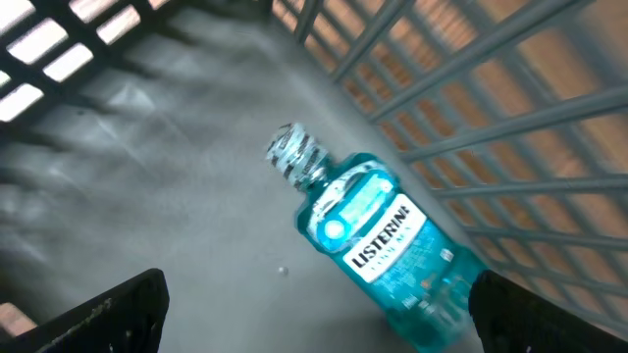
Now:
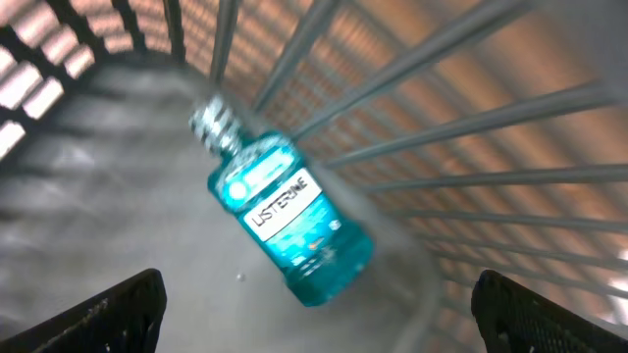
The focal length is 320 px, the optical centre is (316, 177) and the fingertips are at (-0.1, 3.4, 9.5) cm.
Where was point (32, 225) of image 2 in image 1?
[79, 160]
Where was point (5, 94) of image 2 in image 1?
[81, 7]
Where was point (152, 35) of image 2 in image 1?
out of view
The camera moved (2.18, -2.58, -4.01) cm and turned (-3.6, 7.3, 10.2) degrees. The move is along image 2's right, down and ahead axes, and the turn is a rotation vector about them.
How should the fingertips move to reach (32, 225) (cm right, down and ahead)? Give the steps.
Match in image 1: (79, 160)
Lens distortion: small
Corrected for the turn = (79, 160) rotated by (3.6, -7.3, -10.2) degrees = (8, 188)
Parallax in y = 188 - 225 = -37 px
Pixels from centre = 188 - 177 = 11 px
Depth = (focal length * move down - pixels from centre * move ahead) / parallax = (320 * (-2.58) - 11 * (-4.01)) / (-37) = (-825.6 - (-44.11)) / (-37) = -781.49 / (-37) = 21.1 cm
Right of the camera: about -19.0 cm
Down from the camera: about 3.2 cm
Offset = (right, down, depth) - fingertips = (-19.0, 3.2, 21.1) - (-0.1, 3.4, 9.5) = (-18.9, -0.2, 11.6) cm
Between the fingers? no
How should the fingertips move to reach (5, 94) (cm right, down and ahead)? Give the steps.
Match in image 1: (81, 7)
Lens distortion: small
Corrected for the turn = (81, 7) rotated by (3.6, -7.3, -10.2) degrees = (-33, 14)
Parallax in y = 14 - 94 = -80 px
Pixels from centre = 14 - 177 = -163 px
Depth = (focal length * move down - pixels from centre * move ahead) / parallax = (320 * (-2.58) - (-163) * (-4.01)) / (-80) = (-825.6 - 653.63) / (-80) = -1479.23 / (-80) = 18.5 cm
Right of the camera: about -18.2 cm
Down from the camera: about -4.8 cm
Offset = (right, down, depth) - fingertips = (-18.2, -4.8, 18.5) - (-0.1, 3.4, 9.5) = (-18.1, -8.2, 9.0) cm
Between the fingers? no
